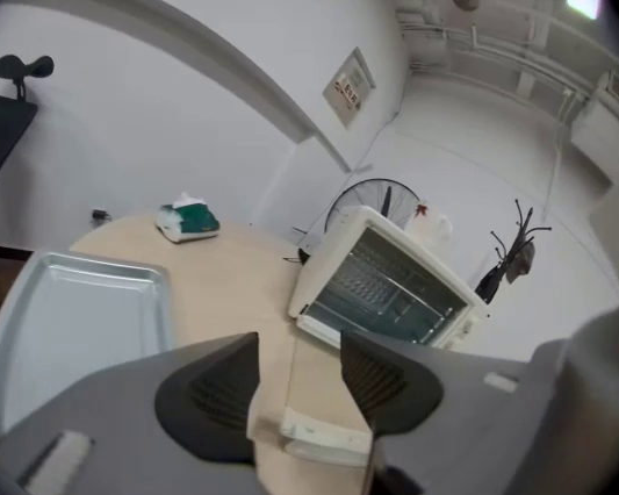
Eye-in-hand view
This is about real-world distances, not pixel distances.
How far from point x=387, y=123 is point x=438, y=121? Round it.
53 cm

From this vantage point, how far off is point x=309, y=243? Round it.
180 cm

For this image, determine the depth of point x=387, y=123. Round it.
160 cm

